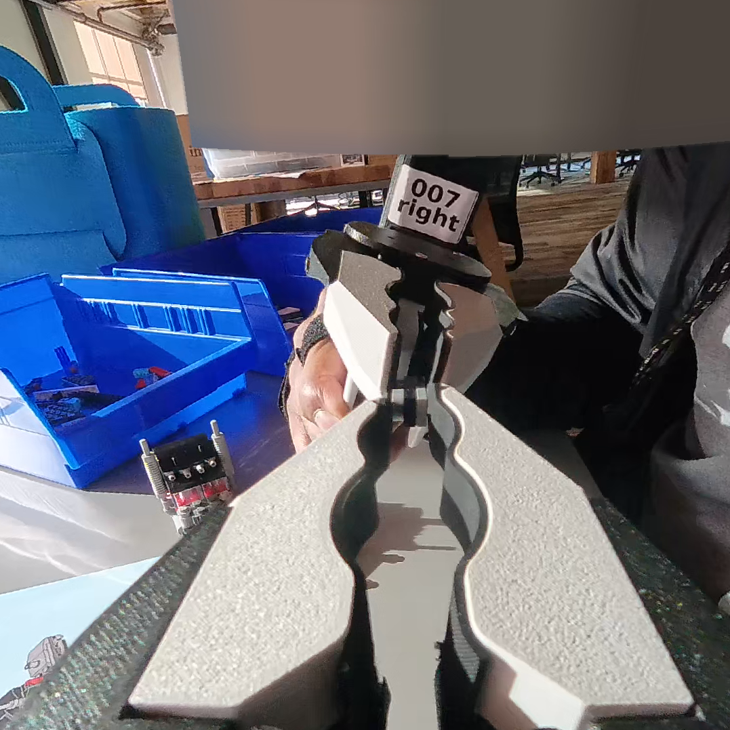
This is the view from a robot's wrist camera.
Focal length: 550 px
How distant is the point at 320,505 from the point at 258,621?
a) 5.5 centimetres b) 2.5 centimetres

b

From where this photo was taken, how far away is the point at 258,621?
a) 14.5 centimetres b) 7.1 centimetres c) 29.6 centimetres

b

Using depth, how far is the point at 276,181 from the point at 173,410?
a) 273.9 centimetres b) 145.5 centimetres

b

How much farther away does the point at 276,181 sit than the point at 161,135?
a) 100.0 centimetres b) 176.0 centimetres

a

